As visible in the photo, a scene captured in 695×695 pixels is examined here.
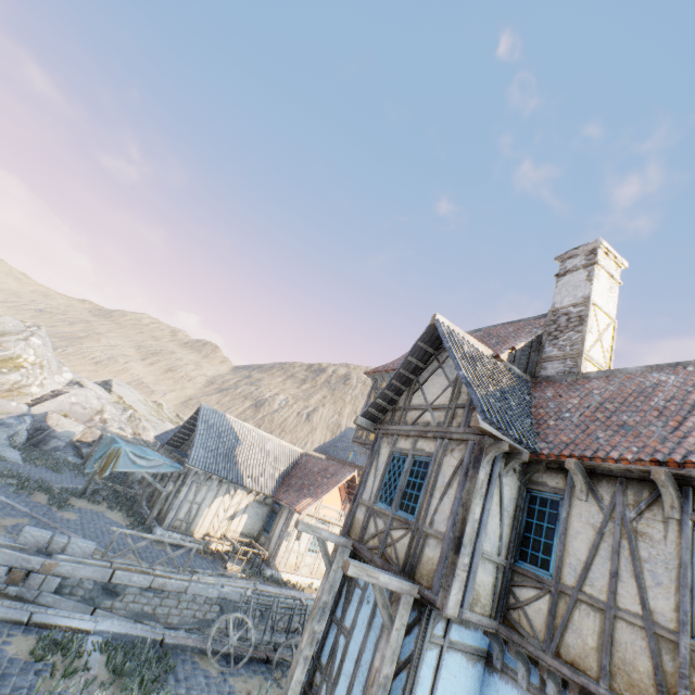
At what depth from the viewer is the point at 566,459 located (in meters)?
5.89

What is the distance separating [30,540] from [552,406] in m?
15.3

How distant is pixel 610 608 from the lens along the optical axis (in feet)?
15.8

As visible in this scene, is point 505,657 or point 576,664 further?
point 505,657

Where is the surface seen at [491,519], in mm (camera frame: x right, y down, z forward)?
(2609, 3121, 6301)

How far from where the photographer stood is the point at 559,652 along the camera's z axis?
200 inches

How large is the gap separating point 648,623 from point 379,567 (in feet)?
14.7

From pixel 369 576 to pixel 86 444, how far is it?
2773 cm

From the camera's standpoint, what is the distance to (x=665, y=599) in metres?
4.44

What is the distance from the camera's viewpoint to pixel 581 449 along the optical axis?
5.91m

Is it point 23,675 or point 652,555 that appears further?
point 23,675

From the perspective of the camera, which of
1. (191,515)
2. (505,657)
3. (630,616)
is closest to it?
(630,616)

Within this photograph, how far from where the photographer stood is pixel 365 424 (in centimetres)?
1034

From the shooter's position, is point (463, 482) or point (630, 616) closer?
point (630, 616)

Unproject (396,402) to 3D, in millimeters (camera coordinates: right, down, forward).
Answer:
(1429, 1586, 10047)

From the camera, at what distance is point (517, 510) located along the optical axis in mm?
6566

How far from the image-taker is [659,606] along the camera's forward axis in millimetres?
4449

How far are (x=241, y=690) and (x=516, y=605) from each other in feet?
23.8

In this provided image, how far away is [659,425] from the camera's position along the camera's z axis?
574 cm

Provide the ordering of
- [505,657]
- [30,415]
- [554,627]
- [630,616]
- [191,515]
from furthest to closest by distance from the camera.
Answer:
[30,415], [191,515], [505,657], [554,627], [630,616]

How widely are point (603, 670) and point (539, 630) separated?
941mm

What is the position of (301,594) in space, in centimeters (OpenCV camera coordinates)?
(-219, 1171, 1647)

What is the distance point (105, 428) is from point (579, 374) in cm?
2468
